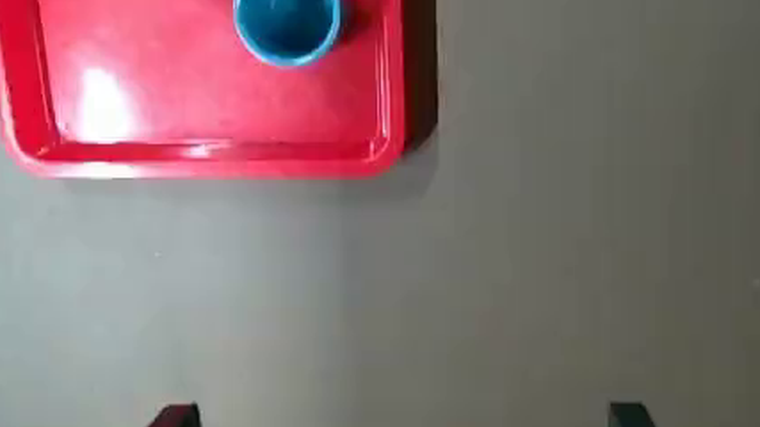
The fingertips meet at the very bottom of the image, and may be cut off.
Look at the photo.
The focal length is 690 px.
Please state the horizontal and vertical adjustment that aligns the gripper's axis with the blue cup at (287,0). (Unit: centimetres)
Left 11.8 centimetres; up 14.0 centimetres.
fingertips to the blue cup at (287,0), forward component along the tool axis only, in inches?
About 15.6 inches.
